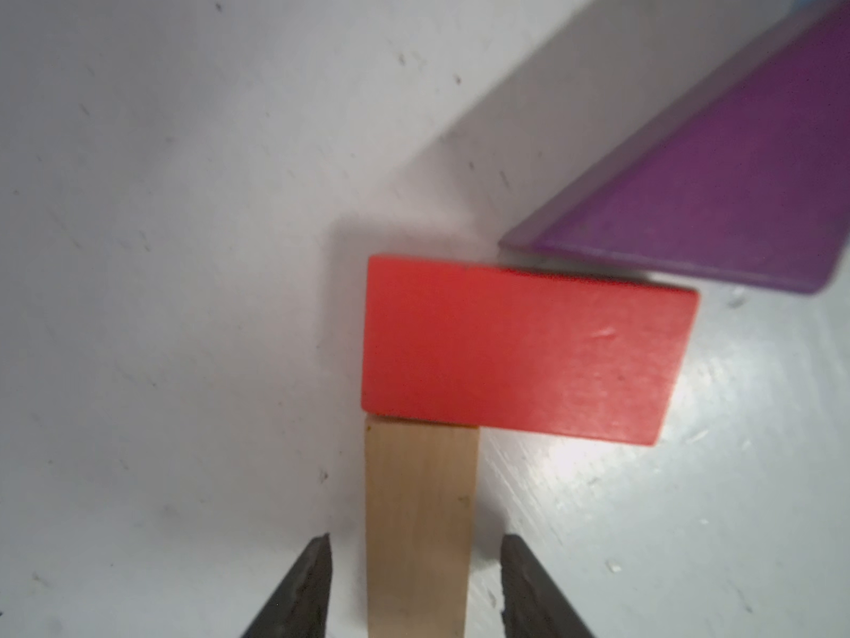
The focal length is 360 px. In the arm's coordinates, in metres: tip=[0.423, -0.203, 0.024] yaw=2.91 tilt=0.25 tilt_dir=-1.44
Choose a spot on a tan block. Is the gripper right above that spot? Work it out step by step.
Tan block: at (418, 525)
Spot straight below the gripper: (388, 535)
Offset right in the picture ~ 0.007 m
Offset up in the picture ~ 0.012 m
Picture right, in the arm's axes = (cos(yaw), sin(yaw)) = (cos(2.91), sin(2.91)) = (-0.973, 0.230)
Picture up, in the arm's axes = (-sin(yaw), cos(yaw)) = (-0.230, -0.973)
Move = offset right * picture right + offset up * picture up = 0.007 * (-0.973, 0.230) + 0.012 * (-0.230, -0.973) = (-0.010, -0.010) m
Target = tip + move = (0.423, -0.203) + (-0.010, -0.010) = (0.413, -0.213) m
Distance to move = sqrt((-0.010)**2 + (-0.010)**2) = 0.014 m
Lined up (within 0.02 m)? 0.014 < 0.02, so yes
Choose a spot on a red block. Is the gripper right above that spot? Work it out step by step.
Red block: at (519, 349)
Spot straight below the gripper: (388, 535)
Offset right in the picture ~ 0.026 m
Offset up in the picture ~ 0.052 m
Picture right, in the arm's axes = (cos(yaw), sin(yaw)) = (cos(2.91), sin(2.91)) = (-0.973, 0.230)
Picture up, in the arm's axes = (-sin(yaw), cos(yaw)) = (-0.230, -0.973)
Move = offset right * picture right + offset up * picture up = 0.026 * (-0.973, 0.230) + 0.052 * (-0.230, -0.973) = (-0.037, -0.045) m
Target = tip + move = (0.423, -0.203) + (-0.037, -0.045) = (0.386, -0.248) m
Distance to move = sqrt((-0.037)**2 + (-0.045)**2) = 0.058 m
Lined up (within 0.02 m)? 0.058 >= 0.02, so no
